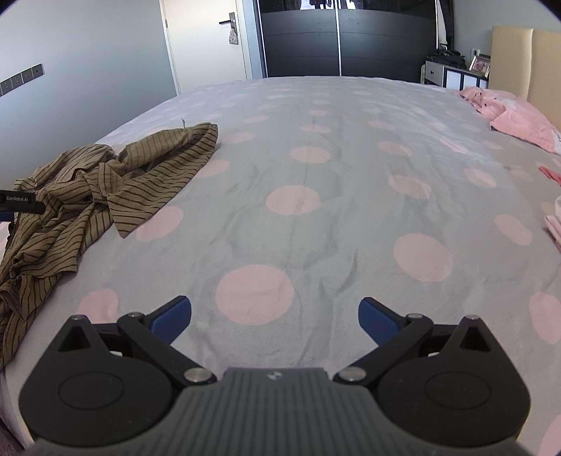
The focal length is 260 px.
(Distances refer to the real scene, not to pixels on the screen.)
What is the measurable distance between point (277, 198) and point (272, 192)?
0.02 metres

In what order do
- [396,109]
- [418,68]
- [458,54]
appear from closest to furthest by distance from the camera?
[396,109], [458,54], [418,68]

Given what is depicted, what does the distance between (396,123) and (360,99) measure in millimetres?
272

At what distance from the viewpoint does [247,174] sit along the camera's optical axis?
39.5 centimetres

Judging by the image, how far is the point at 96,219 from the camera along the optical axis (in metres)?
0.32

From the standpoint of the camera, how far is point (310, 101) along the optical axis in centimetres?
74.2

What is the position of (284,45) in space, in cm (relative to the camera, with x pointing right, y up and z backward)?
(5.4, 167.1, -184.7)

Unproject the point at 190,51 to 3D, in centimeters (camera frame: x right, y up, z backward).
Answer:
(-84.0, 178.2, -194.3)

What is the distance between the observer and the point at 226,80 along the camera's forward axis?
83.62 inches

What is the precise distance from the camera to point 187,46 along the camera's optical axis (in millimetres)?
1911

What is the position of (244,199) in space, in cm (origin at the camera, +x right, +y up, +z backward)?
(-4.4, 5.1, -34.4)

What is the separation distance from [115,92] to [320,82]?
1613mm

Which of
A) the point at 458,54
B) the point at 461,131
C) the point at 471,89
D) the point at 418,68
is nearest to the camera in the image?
the point at 461,131

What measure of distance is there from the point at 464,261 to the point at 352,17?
2282mm

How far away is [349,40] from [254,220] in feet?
7.25

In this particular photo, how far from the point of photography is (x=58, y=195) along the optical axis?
29.1 centimetres

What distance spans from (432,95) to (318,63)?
4.539 ft

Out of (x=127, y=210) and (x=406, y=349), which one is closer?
(x=406, y=349)

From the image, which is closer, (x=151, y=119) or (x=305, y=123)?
(x=305, y=123)

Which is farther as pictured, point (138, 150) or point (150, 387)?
point (138, 150)

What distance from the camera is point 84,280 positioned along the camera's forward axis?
25.4 centimetres

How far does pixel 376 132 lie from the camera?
0.51 m

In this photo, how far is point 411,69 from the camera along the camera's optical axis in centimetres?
166.6
